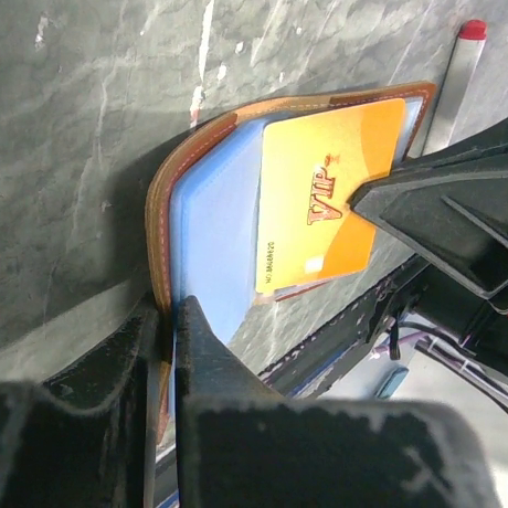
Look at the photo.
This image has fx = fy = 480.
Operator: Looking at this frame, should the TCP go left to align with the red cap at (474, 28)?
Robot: nope
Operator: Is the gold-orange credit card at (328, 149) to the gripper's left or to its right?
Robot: Right, I think.
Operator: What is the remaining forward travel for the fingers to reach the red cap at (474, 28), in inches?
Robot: That'd be 6.5 inches.
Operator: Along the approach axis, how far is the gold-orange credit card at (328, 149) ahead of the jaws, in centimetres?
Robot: Looks like 5.7 centimetres.
